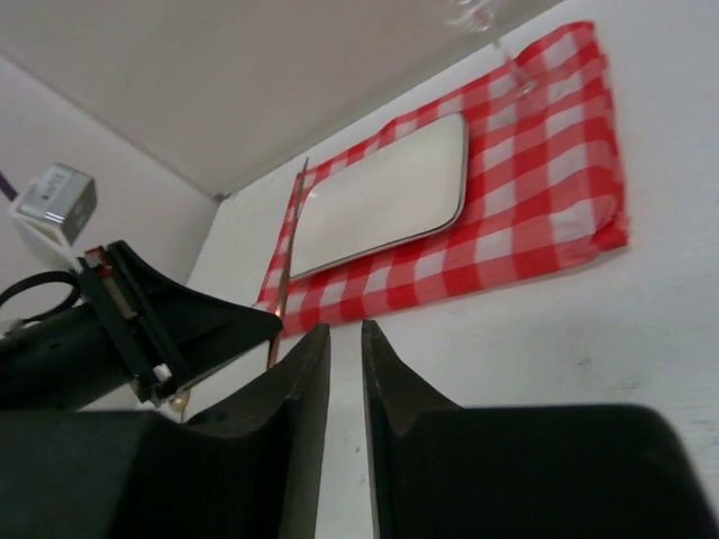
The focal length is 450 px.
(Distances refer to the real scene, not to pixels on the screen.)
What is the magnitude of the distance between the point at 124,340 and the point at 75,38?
0.66m

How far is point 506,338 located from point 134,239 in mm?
779

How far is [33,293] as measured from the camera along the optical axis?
72.9cm

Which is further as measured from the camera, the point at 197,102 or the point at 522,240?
the point at 197,102

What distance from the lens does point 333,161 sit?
66.4 centimetres

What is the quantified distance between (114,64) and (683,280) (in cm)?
82.2

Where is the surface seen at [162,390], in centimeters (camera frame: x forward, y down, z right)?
(26.5, 7.1, -12.0)

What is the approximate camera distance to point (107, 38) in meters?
0.67

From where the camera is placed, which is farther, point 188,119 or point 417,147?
point 188,119

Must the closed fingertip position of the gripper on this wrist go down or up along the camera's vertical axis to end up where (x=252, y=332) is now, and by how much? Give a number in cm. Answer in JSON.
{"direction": "down", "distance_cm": 2.3}

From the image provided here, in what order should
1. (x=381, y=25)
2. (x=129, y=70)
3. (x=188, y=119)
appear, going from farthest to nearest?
(x=188, y=119)
(x=129, y=70)
(x=381, y=25)

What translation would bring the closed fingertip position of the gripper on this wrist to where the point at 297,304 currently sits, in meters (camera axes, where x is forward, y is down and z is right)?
(0.371, 0.018, -0.070)

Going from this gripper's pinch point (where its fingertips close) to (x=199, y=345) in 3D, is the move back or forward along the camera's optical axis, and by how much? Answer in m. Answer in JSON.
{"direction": "forward", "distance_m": 0.138}

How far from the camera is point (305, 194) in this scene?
2.173 ft

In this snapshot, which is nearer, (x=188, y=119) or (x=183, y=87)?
(x=183, y=87)

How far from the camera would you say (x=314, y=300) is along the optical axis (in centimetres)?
50.2

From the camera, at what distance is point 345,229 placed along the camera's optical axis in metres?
0.53

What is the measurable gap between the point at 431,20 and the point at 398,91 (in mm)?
108

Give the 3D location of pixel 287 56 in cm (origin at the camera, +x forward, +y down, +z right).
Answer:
(64.8, -31.8, -11.0)

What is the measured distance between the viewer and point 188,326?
288 mm

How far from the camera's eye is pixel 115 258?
0.895 ft

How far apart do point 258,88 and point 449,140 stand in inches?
15.47

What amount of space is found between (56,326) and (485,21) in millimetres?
402

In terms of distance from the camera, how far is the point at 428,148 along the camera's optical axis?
48.2 centimetres

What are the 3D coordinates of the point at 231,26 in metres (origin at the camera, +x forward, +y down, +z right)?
(0.619, -0.347, -0.183)

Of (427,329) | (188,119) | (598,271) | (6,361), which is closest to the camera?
(6,361)

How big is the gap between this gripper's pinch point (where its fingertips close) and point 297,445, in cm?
7.4
